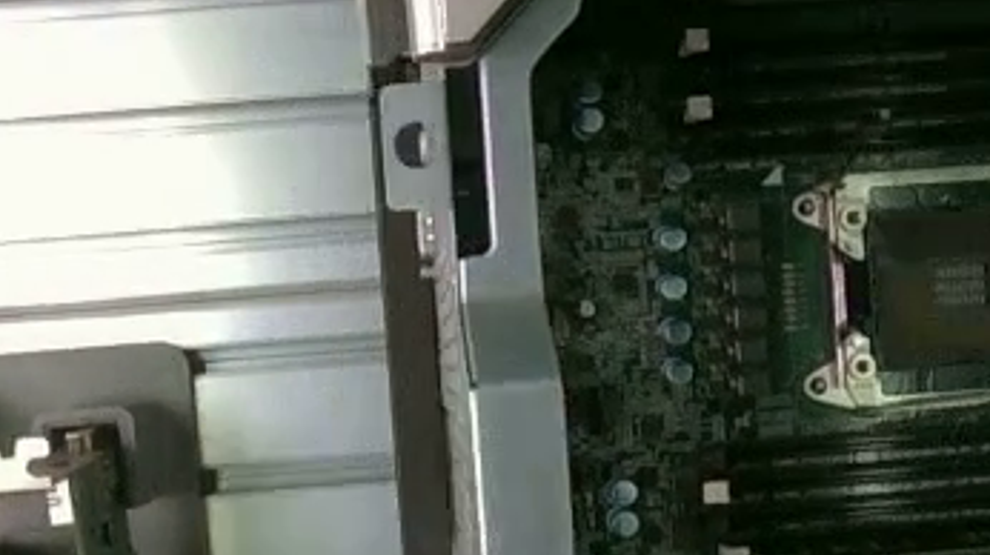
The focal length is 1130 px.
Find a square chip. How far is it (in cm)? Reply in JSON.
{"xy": [959, 273], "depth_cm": 35.4}
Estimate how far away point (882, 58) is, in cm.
35.3
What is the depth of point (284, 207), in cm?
36.9
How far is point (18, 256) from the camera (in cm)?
37.0
